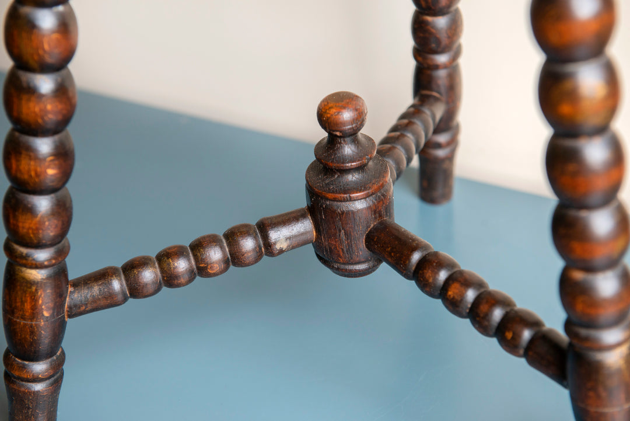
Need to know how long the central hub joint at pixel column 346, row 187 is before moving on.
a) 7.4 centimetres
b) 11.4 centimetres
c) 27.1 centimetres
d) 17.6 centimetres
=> b
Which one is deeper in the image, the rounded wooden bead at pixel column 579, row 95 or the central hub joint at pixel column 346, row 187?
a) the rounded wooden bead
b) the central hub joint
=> b
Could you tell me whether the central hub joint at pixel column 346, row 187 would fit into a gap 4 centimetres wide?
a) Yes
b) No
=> b
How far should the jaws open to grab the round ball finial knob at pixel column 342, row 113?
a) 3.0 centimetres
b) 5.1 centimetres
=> a
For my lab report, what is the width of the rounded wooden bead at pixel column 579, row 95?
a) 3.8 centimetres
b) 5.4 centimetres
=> a
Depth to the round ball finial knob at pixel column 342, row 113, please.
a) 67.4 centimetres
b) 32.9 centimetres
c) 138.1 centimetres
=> a
